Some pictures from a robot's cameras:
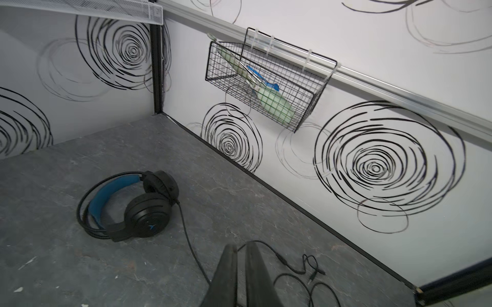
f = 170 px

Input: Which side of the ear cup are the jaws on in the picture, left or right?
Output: right
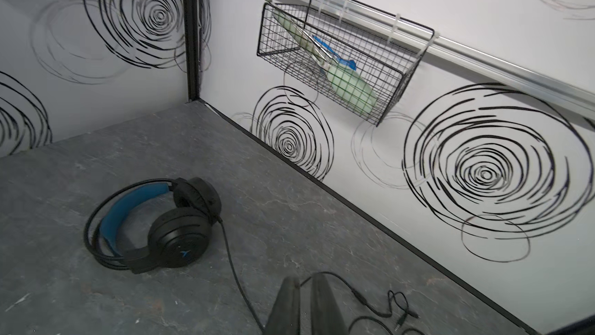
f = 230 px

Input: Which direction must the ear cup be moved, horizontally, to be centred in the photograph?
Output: right
